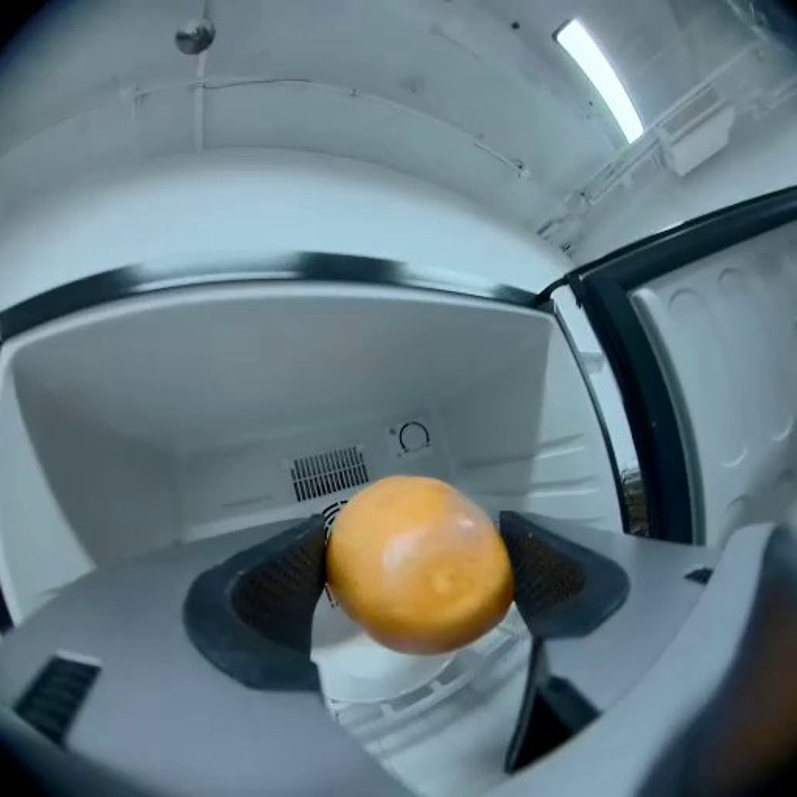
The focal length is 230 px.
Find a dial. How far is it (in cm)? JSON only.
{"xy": [410, 438], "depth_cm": 32.6}
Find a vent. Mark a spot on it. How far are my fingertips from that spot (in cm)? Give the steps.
Where the fingertips would meet: pixel (426, 505), depth ≈ 11.0 cm
Vent: pixel (329, 472), depth ≈ 26.5 cm
Ahead = object depth − fingertip depth = 26.5 − 11.0 = 15.5 cm
Right of the fingertips ≈ -10.5 cm
Down from the fingertips ≈ 3.6 cm
Total distance = √(ahead² + right² + down²) = √(15.5² + (-10.5)² + 3.6²) = 19.1 cm
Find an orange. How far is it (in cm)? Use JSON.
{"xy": [421, 553], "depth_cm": 6.2}
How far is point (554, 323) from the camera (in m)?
0.191
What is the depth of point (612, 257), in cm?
14.4
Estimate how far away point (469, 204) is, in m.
1.603
